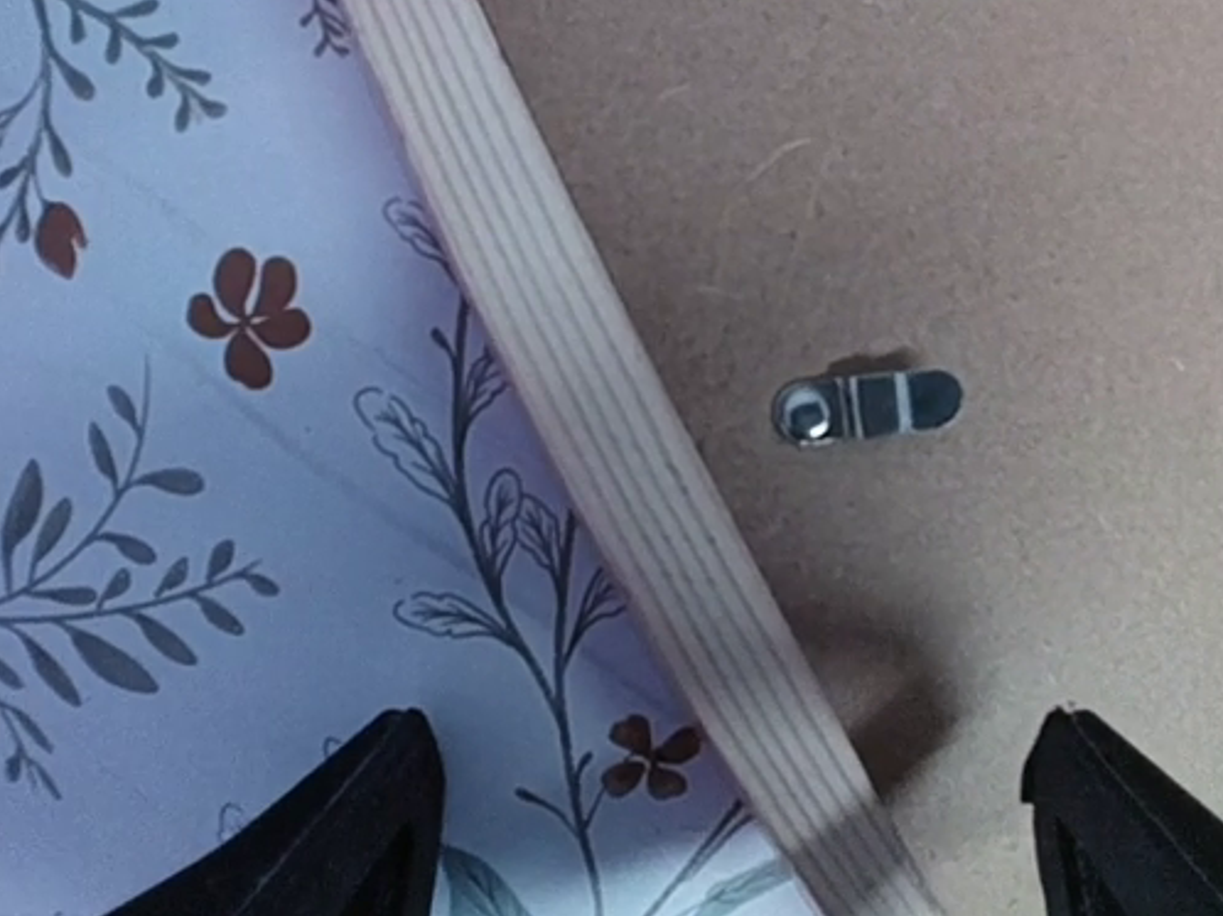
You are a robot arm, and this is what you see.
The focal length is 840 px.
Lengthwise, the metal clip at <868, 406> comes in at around 27mm.
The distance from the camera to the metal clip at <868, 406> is 108mm.
